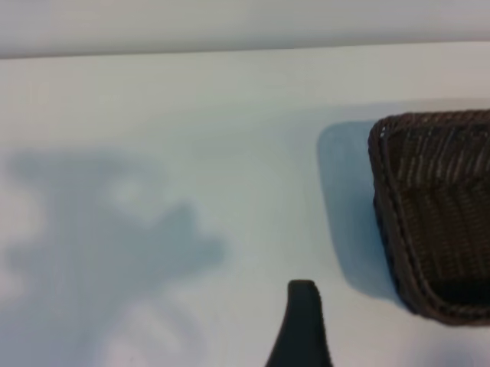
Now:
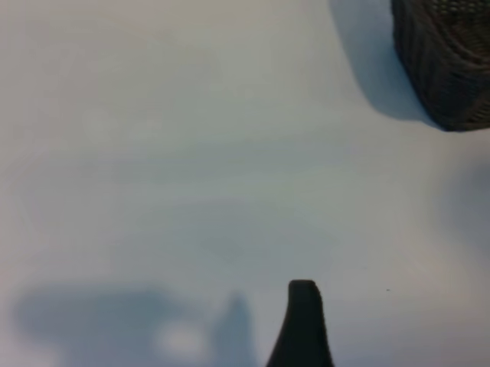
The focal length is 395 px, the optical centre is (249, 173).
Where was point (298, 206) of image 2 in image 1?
out of view
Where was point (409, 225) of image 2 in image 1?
out of view
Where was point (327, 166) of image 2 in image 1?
out of view
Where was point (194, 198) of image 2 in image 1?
out of view
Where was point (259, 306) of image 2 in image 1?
out of view
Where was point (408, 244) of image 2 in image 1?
out of view
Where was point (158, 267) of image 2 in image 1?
out of view
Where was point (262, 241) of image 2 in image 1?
out of view
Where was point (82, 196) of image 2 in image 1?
out of view
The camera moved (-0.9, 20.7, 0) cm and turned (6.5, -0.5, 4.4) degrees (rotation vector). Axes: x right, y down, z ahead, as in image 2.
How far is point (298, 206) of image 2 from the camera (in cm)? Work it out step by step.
Match in image 1: out of view, so can't triangulate
Depth by eye ≈ 24.1 cm
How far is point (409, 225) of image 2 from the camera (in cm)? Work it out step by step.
Match in image 1: out of view, so can't triangulate
Depth by eye ≈ 23.5 cm
